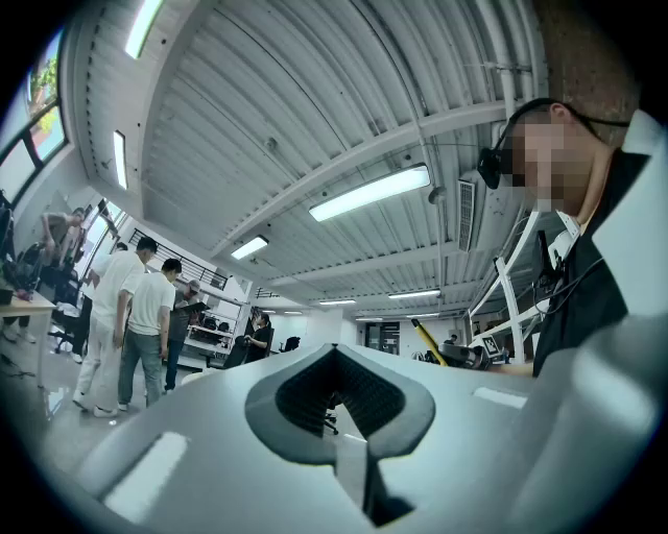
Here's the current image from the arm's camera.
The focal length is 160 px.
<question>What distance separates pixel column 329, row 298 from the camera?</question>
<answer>Approximately 5.35 m</answer>
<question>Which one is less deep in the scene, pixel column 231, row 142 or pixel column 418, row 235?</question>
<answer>Pixel column 231, row 142</answer>
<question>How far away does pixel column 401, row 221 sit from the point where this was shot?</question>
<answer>Approximately 2.05 m</answer>
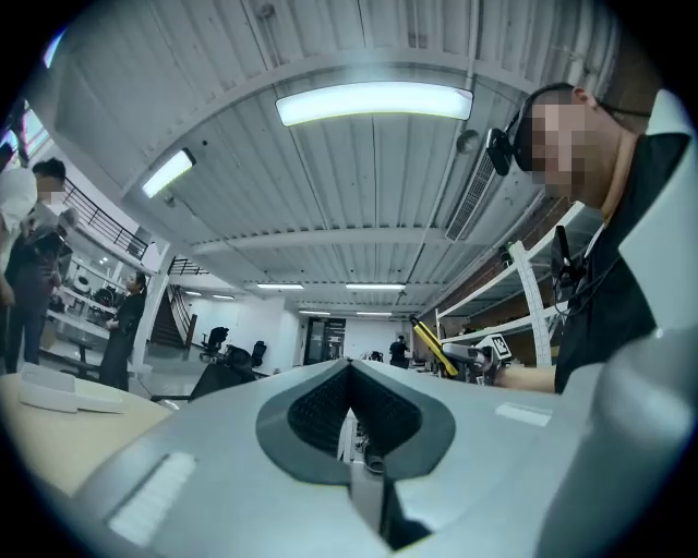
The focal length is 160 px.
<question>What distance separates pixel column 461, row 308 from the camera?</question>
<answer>Approximately 2.05 m</answer>
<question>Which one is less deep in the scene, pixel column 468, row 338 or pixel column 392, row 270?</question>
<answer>Pixel column 468, row 338</answer>
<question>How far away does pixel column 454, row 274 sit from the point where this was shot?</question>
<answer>Approximately 3.30 m</answer>
